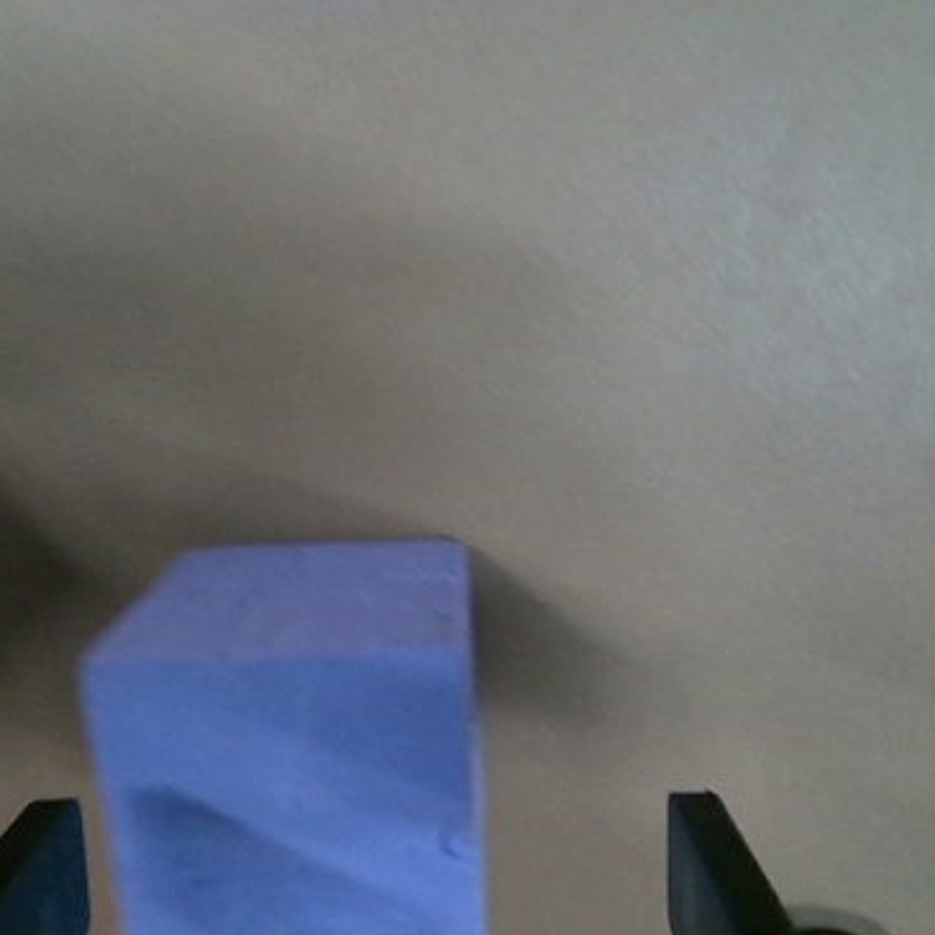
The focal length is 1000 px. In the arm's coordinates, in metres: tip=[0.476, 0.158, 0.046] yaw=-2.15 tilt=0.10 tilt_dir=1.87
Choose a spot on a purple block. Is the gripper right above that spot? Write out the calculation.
Purple block: at (288, 754)
Where the gripper would land: (379, 810)
Offset right in the picture ≈ -0.011 m
Offset up in the picture ≈ 0.020 m
Picture right, in the arm's axes = (cos(yaw), sin(yaw)) = (cos(-2.15), sin(-2.15)) = (-0.547, -0.837)
Picture up, in the arm's axes = (-sin(yaw), cos(yaw)) = (0.837, -0.547)
Move = offset right × picture right + offset up × picture up = -0.011 × (-0.547, -0.837) + 0.020 × (0.837, -0.547) = (0.023, -0.002) m
Target = tip + move = (0.476, 0.158) + (0.023, -0.002) = (0.499, 0.156) m
Length of the move = √(0.023² + (-0.002)²) = 0.023 m
Lined up (within 0.02 m)? 0.023 ≥ 0.02, so no
